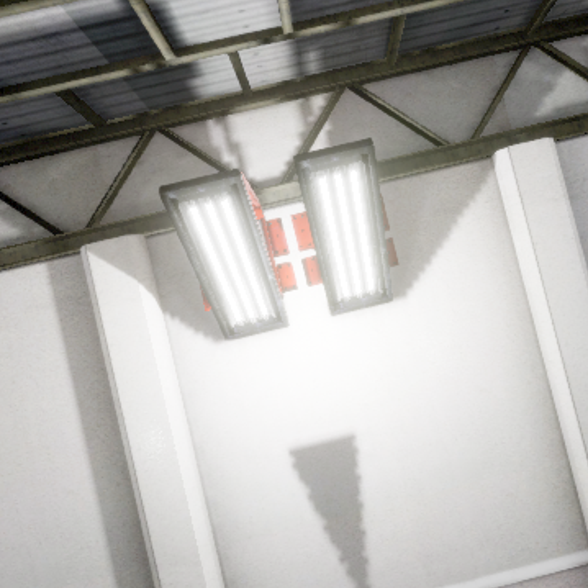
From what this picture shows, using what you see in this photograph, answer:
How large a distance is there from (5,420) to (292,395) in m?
2.69

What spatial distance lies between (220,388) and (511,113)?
3922 millimetres

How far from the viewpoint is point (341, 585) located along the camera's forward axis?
191 inches

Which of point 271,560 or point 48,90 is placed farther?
point 271,560

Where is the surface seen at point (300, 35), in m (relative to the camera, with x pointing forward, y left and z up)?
(4.29, -0.07, 2.09)

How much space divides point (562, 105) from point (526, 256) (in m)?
1.63

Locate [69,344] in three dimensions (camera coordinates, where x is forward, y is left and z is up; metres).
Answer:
(5.19, 2.09, -0.49)

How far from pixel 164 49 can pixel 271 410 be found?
3181 mm

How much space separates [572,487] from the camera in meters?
4.73

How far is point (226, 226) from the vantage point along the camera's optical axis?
4.20 meters

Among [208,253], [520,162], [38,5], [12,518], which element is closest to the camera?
[38,5]

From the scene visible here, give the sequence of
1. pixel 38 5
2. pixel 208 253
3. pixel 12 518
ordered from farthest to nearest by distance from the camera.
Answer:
pixel 12 518 → pixel 208 253 → pixel 38 5

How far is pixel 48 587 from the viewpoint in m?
5.07

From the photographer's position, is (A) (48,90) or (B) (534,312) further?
(B) (534,312)

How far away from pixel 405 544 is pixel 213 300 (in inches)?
114

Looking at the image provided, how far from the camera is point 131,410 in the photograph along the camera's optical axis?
16.0 feet

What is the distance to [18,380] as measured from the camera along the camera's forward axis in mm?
5210

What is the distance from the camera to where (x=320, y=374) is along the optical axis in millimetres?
4988

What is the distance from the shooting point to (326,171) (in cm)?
398

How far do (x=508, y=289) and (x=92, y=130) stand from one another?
4298mm

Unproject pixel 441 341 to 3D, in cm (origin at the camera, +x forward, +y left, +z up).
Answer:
(491, -143, -46)

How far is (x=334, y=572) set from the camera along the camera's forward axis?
4.86 m
